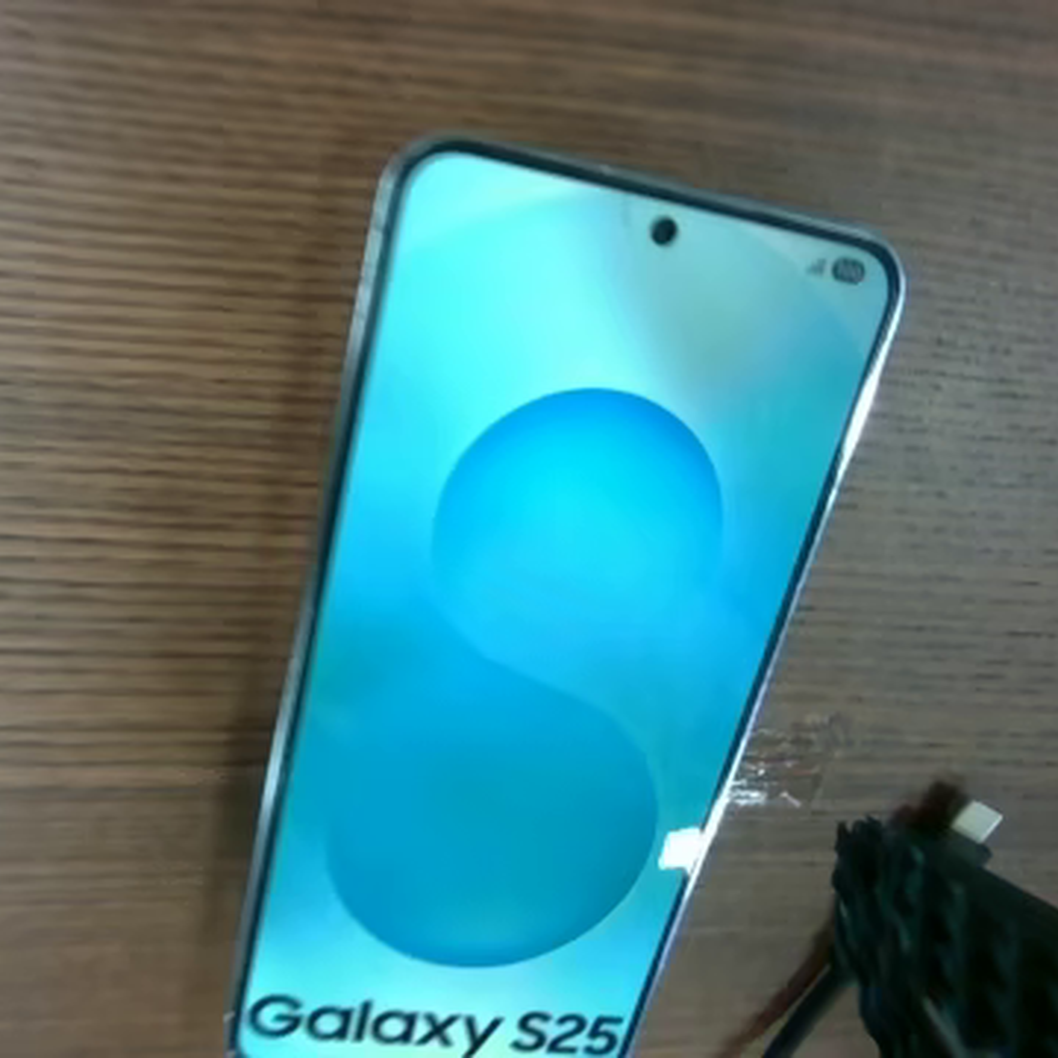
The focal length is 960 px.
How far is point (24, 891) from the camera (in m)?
0.147
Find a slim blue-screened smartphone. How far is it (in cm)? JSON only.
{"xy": [624, 327], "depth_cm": 12.3}
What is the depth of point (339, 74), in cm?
11.7
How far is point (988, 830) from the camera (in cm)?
16.7
